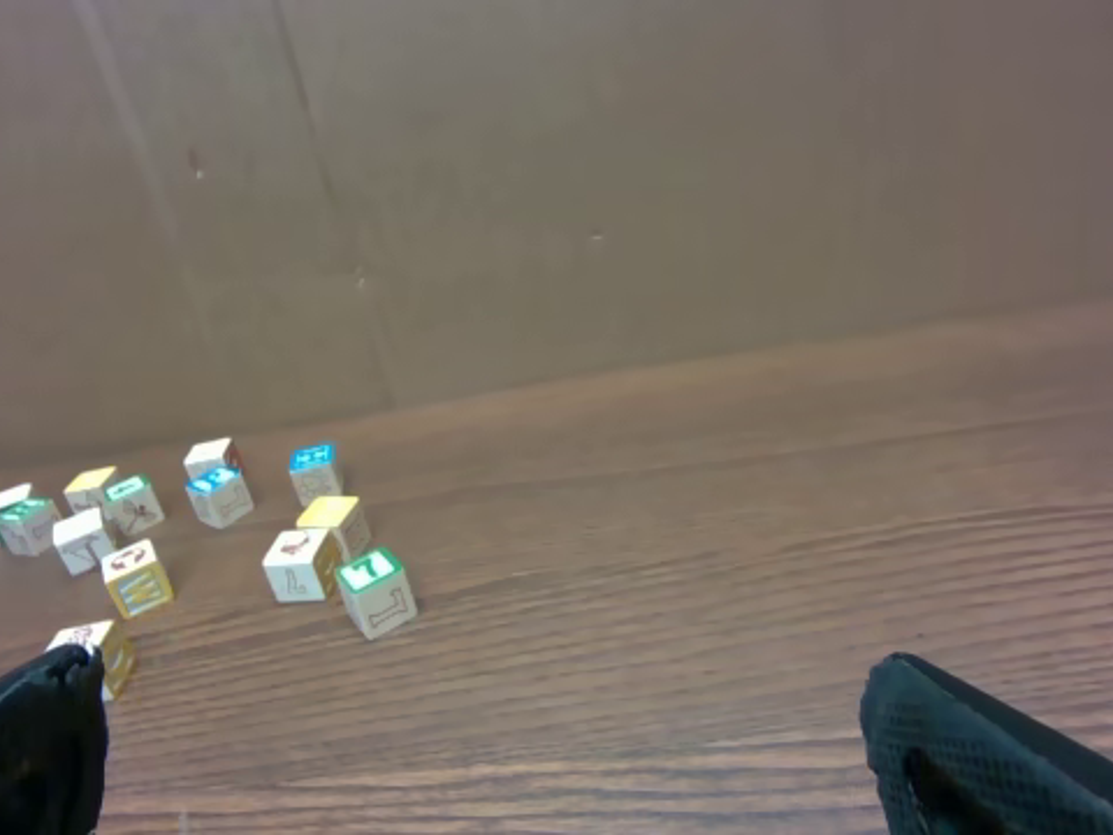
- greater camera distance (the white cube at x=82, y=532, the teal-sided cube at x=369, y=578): The white cube
